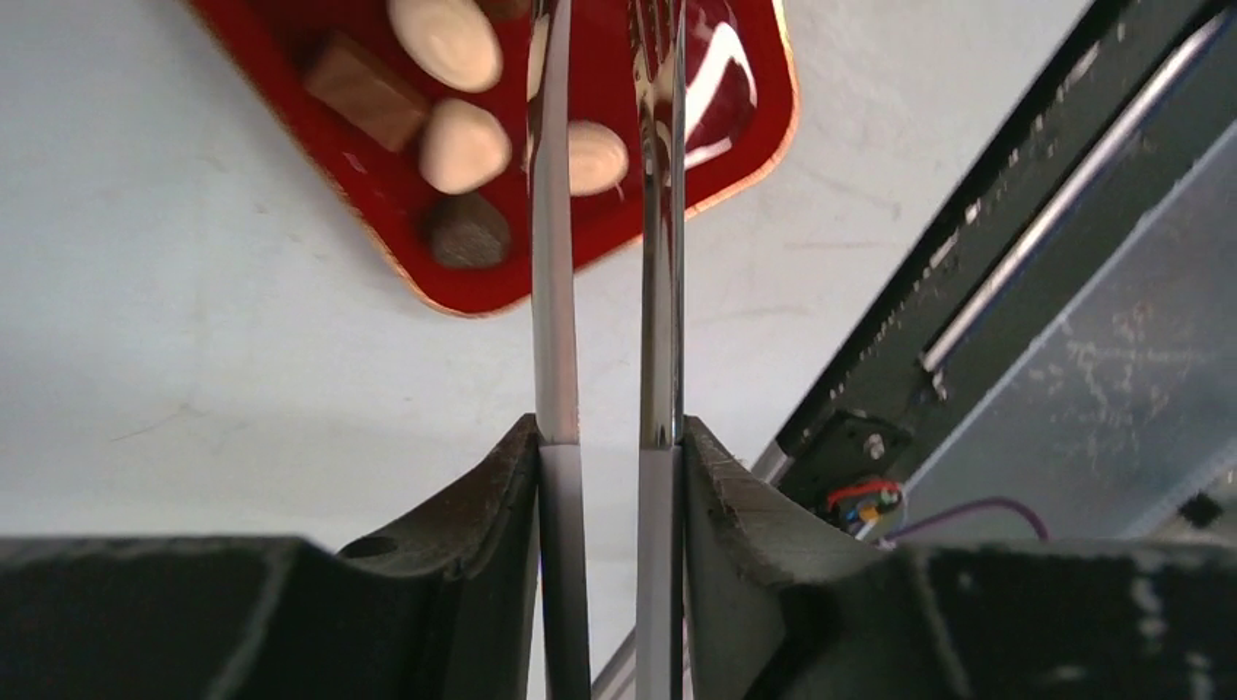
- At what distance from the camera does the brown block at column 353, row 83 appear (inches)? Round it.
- 8 inches.
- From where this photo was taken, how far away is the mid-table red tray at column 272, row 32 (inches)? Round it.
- 8 inches.
